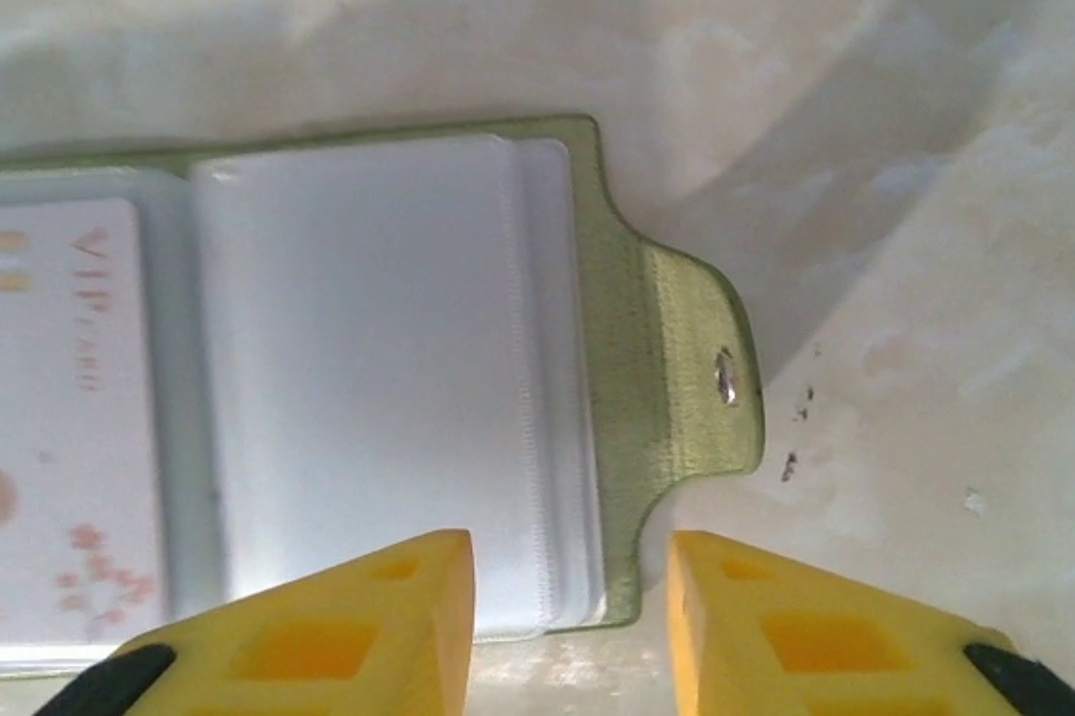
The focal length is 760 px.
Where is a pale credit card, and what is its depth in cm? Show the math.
Location: (60, 535)
Endpoints: (42, 206), (61, 644)
Apparent size = √((61 - 42)² + (644 - 206)²) = 438 px
Real size ≈ 8.6 cm
Distance = focal length × real size / apparent size = 760 × 8.6 / 438 = 14.9 cm
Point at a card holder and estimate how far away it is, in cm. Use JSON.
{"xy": [412, 328], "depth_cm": 14.7}
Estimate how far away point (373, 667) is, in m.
0.062
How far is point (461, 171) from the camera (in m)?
0.148
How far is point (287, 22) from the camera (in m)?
0.156
